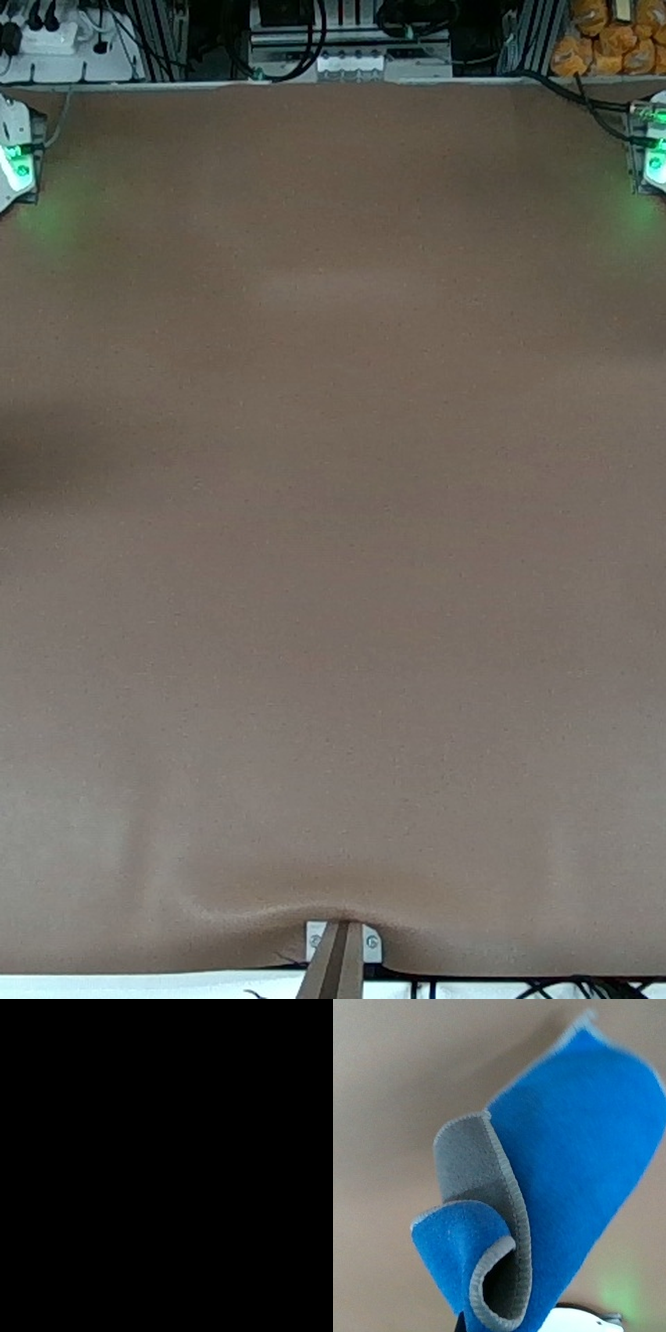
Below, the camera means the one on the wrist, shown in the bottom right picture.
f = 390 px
the depth at pixel (455, 1232)? Round it. Tell me briefly. -> I'd say 16 centimeters.
the depth at the cloth at (557, 1198)? Round it. Tell me briefly. -> I'd say 19 centimeters.
the depth at pixel (531, 1198)? Round it. Tell me briefly. -> I'd say 18 centimeters.
